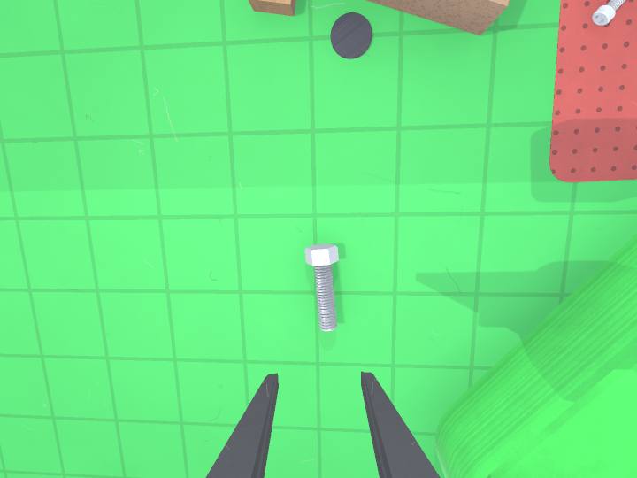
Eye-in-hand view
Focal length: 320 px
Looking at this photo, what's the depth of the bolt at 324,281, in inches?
Looks like 8.2 inches.
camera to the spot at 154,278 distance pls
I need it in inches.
Around 9.1 inches.
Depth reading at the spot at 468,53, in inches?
The camera is 7.5 inches from the spot at 468,53.
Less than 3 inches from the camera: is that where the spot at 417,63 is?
Nope
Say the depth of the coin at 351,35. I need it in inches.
7.5 inches, roughly.
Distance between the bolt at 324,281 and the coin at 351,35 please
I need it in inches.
About 5.9 inches.
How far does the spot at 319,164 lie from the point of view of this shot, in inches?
8.2 inches.
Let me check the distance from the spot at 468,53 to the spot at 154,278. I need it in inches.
Straight line: 9.9 inches.
